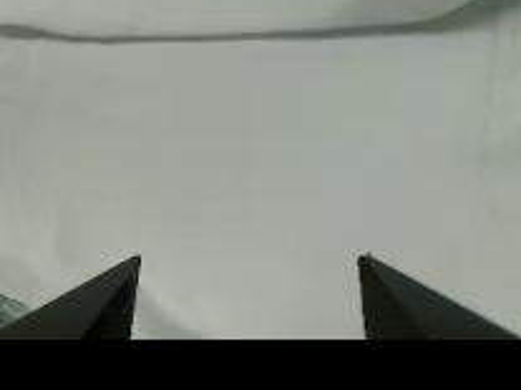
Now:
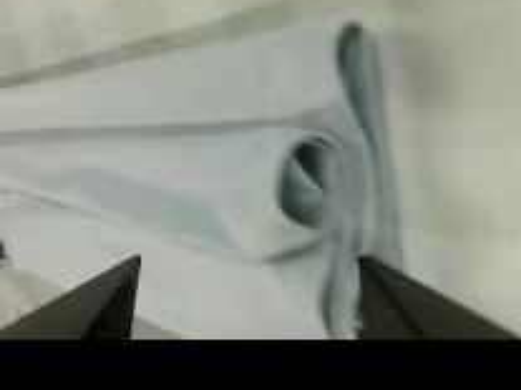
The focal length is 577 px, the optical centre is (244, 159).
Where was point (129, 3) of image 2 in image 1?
out of view
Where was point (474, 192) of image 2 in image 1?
out of view
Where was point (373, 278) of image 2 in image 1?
on the gripper
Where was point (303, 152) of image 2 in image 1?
out of view
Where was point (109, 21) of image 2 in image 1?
out of view
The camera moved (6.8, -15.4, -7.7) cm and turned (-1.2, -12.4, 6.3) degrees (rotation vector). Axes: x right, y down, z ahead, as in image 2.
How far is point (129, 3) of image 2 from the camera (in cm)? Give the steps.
Match in image 1: out of view, so can't triangulate
Estimated depth ≈ 30.3 cm
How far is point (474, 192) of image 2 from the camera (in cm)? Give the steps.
Match in image 1: out of view, so can't triangulate
Estimated depth ≈ 20.8 cm
